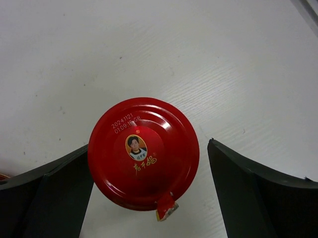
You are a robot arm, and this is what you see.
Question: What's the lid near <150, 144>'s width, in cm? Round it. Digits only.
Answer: 7

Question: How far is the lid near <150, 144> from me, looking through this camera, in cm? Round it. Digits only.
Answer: 11

